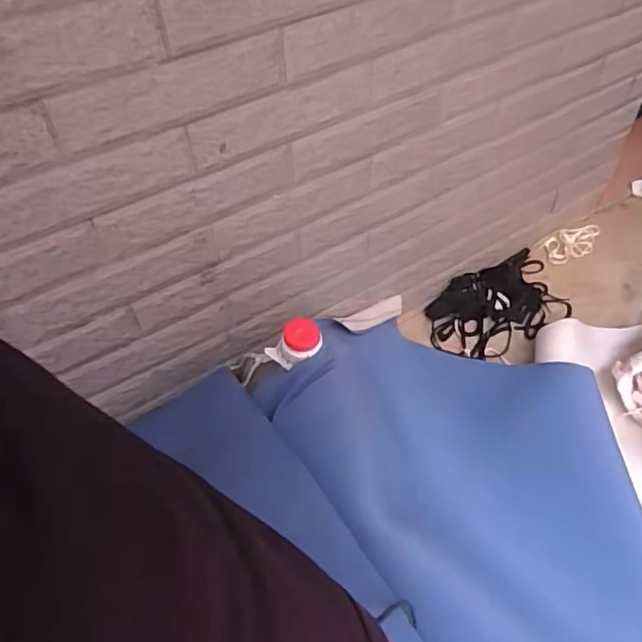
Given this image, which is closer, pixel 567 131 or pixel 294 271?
pixel 294 271

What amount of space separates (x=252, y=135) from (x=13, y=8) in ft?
0.840

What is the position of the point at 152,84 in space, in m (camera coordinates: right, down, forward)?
(-0.159, -0.223, 0.514)

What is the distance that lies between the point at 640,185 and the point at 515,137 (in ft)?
1.972

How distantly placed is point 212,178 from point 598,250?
964mm

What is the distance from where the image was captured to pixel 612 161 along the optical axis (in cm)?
116.3

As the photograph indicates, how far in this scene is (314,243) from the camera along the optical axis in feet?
2.583

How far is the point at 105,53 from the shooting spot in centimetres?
47.2

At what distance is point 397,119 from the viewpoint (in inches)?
28.64

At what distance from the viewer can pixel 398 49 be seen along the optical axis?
660mm

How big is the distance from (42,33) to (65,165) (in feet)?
0.383

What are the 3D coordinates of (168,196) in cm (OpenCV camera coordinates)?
(-16.9, -13.8, 60.1)

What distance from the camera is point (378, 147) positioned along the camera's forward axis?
2.424 feet

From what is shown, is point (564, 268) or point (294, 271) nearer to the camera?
point (294, 271)

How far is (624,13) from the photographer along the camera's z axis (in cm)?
86.4

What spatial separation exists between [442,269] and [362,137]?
1.326 feet

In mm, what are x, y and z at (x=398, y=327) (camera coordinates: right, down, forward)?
(152, 13, 1074)

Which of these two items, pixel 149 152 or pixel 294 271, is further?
pixel 294 271

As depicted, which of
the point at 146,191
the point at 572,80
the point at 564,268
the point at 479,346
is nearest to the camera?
the point at 146,191

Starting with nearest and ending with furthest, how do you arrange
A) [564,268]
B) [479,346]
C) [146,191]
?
[146,191] < [479,346] < [564,268]

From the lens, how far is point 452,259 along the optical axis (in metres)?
1.044

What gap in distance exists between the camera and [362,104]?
67.9 centimetres

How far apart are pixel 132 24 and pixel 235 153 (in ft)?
0.566
